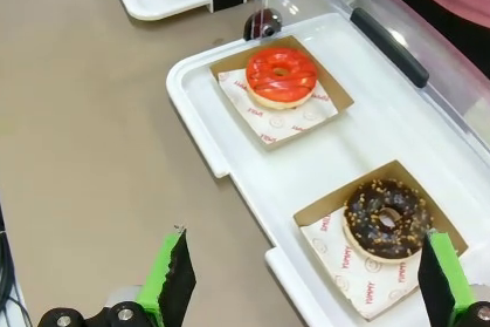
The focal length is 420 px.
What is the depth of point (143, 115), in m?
0.513
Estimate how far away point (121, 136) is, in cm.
49.0
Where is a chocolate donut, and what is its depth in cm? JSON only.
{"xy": [387, 218], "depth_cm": 43.4}
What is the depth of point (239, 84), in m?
0.547
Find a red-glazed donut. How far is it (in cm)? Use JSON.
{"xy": [281, 74], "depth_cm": 53.5}
